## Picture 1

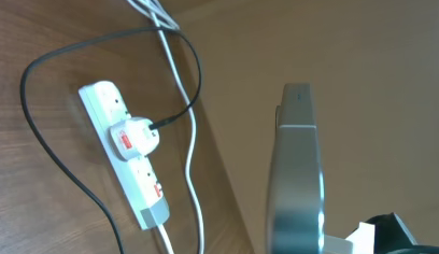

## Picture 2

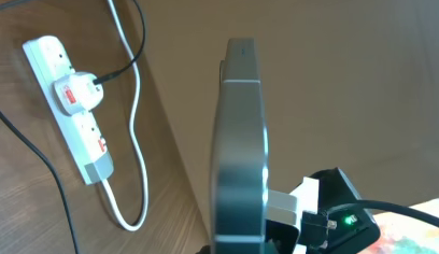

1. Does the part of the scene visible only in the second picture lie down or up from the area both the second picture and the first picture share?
down
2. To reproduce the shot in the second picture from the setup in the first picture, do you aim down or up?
down
